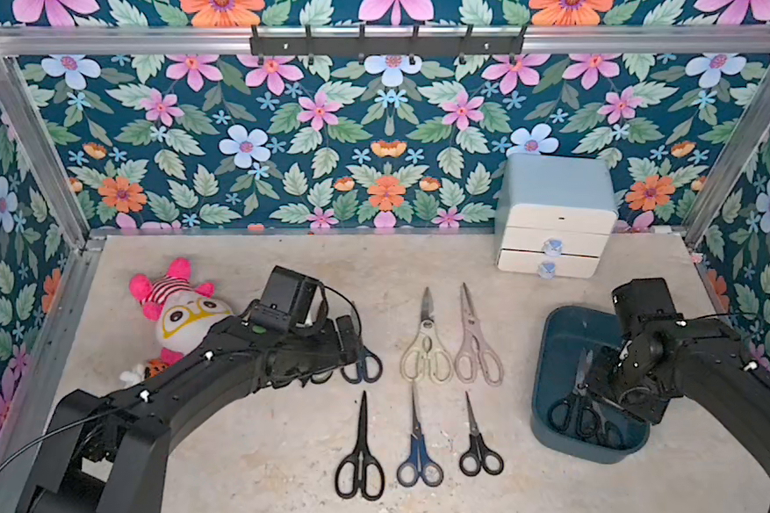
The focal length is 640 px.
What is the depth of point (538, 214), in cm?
106.7
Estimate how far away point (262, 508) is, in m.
0.90
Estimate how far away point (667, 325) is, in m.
0.67
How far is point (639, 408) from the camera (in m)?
0.81
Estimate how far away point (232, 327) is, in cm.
69.8
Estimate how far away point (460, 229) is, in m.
1.26
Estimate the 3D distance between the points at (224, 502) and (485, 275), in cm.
59.8
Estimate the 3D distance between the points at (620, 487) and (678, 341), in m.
0.37
